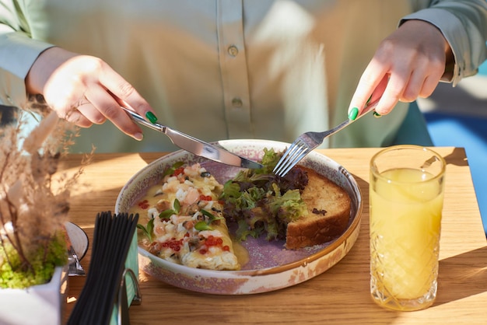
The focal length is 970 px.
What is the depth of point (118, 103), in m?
1.113
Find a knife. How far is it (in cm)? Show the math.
Pixel: (197, 145)
Endpoints: (120, 106), (259, 168)
Apparent size = √((259 − 120)² + (168 − 106)²) = 152 px
Actual size ≈ 16.8 cm
Distance from the camera = focal length × actual size ÷ apparent size = 970 × 16.8 ÷ 152 = 107.2 cm
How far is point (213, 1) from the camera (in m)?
1.262
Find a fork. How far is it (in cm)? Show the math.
Pixel: (310, 144)
Endpoints: (272, 170), (378, 99)
Apparent size = √((378 − 272)² + (170 − 99)²) = 128 px
Actual size ≈ 14.0 cm
Distance from the camera = focal length × actual size ÷ apparent size = 970 × 14.0 ÷ 128 = 106.1 cm
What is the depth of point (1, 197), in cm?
83.1
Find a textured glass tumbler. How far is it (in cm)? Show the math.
Pixel: (404, 226)
Endpoints: (403, 309), (408, 145)
Apparent size = √((408 − 403)² + (309 − 145)²) = 164 px
Actual size ≈ 15.0 cm
Distance from the camera = focal length × actual size ÷ apparent size = 970 × 15.0 ÷ 164 = 88.7 cm
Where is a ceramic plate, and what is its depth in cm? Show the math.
Pixel: (260, 249)
Endpoints: (115, 212), (355, 235)
Apparent size = √((355 − 115)² + (235 − 212)²) = 241 px
Actual size ≈ 23.6 cm
Distance from the camera = focal length × actual size ÷ apparent size = 970 × 23.6 ÷ 241 = 95.0 cm
